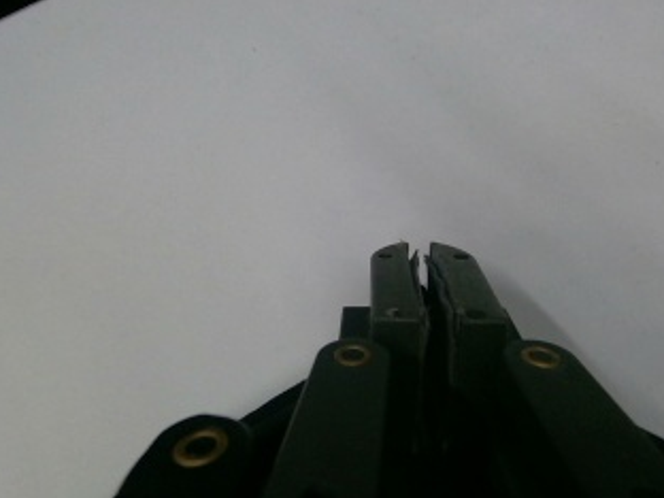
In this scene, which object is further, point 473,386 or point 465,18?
point 465,18

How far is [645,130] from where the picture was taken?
128 millimetres

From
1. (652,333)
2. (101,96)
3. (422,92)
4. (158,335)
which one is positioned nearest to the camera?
(652,333)

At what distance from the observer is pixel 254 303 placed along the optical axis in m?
0.129

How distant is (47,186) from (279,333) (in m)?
0.101

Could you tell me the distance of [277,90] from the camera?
164 millimetres

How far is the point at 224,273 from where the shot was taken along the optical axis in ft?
0.442

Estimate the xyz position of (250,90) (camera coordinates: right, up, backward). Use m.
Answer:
(-0.029, 0.056, -0.166)

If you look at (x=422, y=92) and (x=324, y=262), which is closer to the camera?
(x=324, y=262)

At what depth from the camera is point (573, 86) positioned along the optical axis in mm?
140

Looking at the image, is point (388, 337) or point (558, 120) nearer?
point (388, 337)

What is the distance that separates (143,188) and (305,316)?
73 millimetres

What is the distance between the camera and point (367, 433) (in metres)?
0.054

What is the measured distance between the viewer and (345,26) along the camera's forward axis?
17.2 cm

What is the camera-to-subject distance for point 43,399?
129mm

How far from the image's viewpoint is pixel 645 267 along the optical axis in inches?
4.36

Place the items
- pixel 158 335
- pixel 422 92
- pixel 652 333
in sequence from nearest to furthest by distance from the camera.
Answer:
1. pixel 652 333
2. pixel 158 335
3. pixel 422 92

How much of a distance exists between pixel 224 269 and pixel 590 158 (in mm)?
110

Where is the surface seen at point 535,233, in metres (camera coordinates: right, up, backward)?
(0.055, 0.004, -0.121)

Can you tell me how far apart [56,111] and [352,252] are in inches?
5.16

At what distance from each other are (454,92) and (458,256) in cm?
6.9

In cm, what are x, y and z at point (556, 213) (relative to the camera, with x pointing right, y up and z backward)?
(6.2, 1.0, -12.2)
